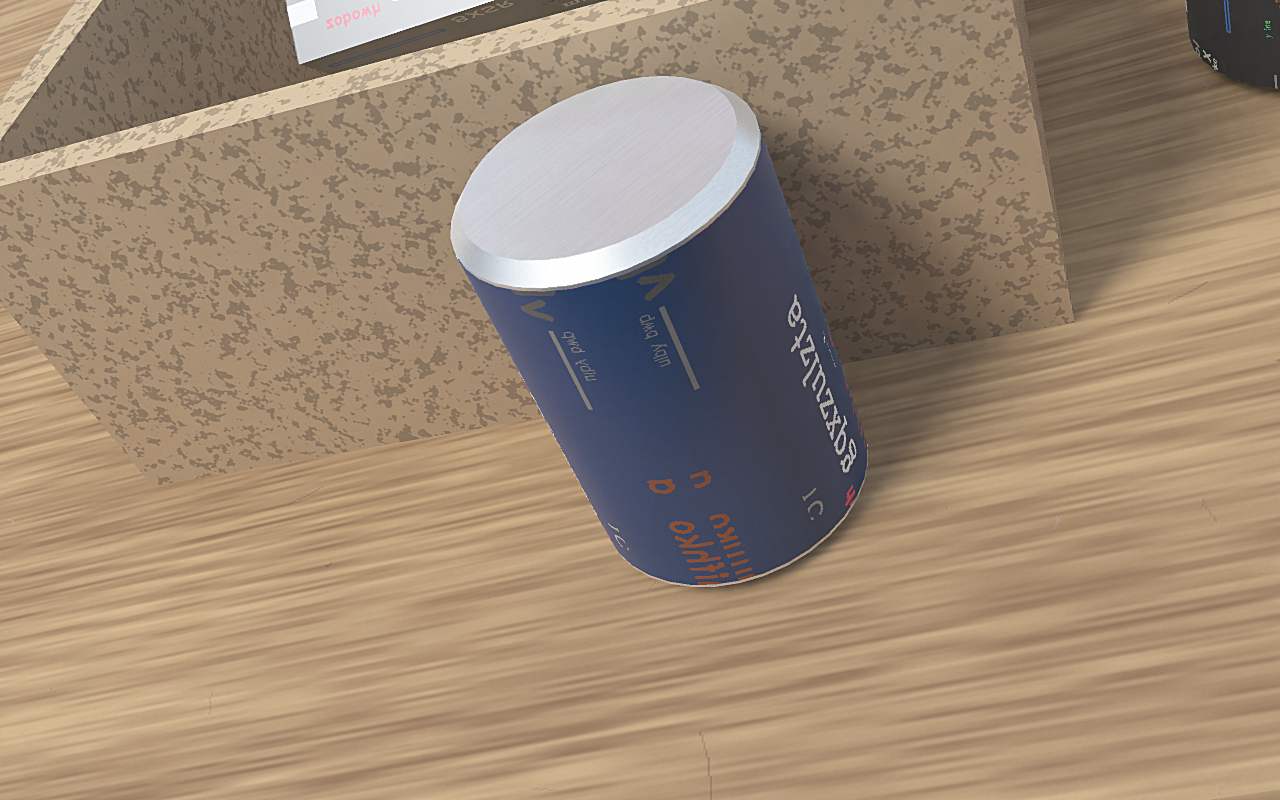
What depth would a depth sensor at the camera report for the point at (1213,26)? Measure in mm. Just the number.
433
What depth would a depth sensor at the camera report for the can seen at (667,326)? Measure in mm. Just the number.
311
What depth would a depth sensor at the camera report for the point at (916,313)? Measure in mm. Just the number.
400
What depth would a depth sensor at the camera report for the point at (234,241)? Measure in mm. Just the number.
409
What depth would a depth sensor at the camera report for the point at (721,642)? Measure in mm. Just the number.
360
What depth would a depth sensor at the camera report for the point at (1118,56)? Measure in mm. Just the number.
476
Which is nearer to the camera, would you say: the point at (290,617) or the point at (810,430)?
point at (810,430)
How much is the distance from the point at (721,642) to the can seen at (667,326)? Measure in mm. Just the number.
91
